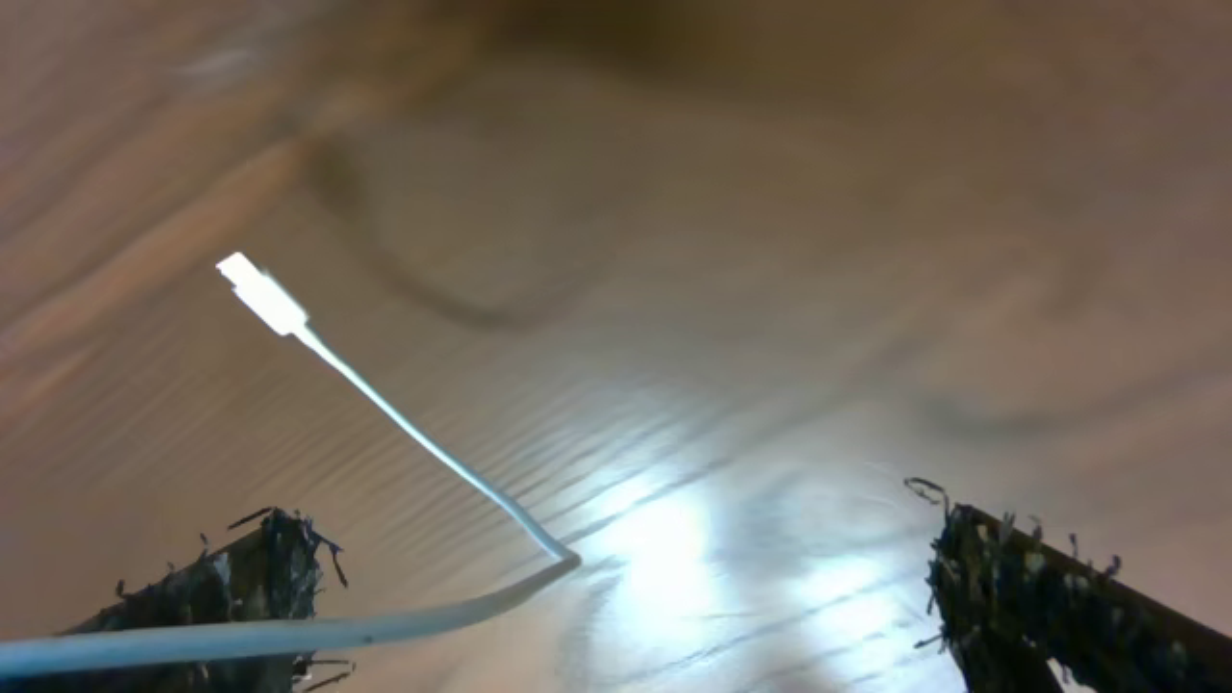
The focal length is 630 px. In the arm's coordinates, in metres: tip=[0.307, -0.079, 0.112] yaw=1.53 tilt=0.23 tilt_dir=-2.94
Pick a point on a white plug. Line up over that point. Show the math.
White plug: at (262, 295)
Spot straight below the gripper: (632, 372)
Error right in the picture ≈ -0.132 m
Error up in the picture ≈ 0.026 m
Picture right, in the arm's axes = (cos(yaw), sin(yaw)) = (cos(1.53), sin(1.53)) = (0.041, 0.999)
Picture up, in the arm's axes = (-sin(yaw), cos(yaw)) = (-0.999, 0.041)
Move = error right · picture right + error up · picture up = -0.132 · (0.041, 0.999) + 0.026 · (-0.999, 0.041) = (-0.031, -0.131) m
New position = tip + move = (0.307, -0.079) + (-0.031, -0.131) = (0.276, -0.210) m
Distance to move = √((-0.031)² + (-0.131)²) = 0.135 m
Lined up before moving (within 0.02 m)? 0.135 ≥ 0.02, so no
